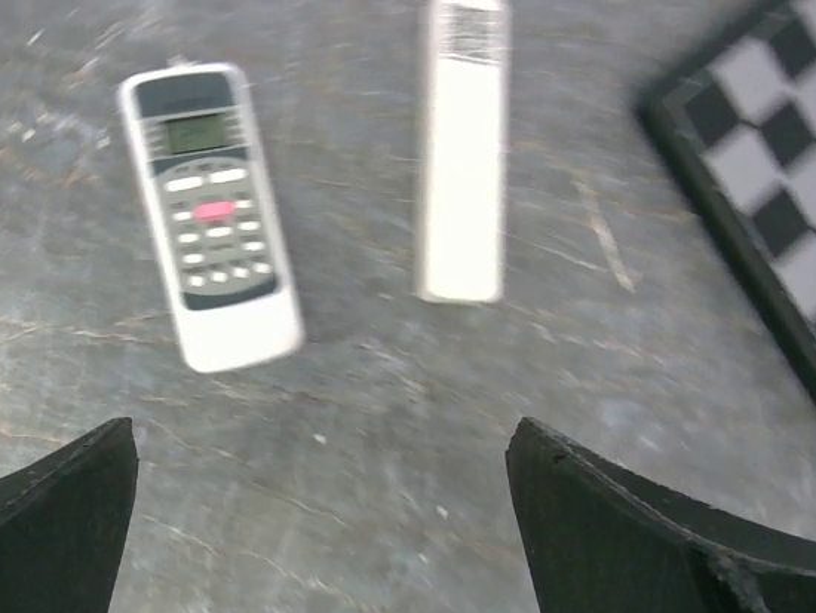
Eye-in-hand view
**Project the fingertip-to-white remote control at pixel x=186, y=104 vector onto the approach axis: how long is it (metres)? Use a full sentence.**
The forward distance from the fingertips along the approach axis to the white remote control at pixel x=186, y=104 is 0.181 meters.

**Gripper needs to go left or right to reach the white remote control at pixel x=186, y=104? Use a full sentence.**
For alignment with the white remote control at pixel x=186, y=104, the direction of travel is left.

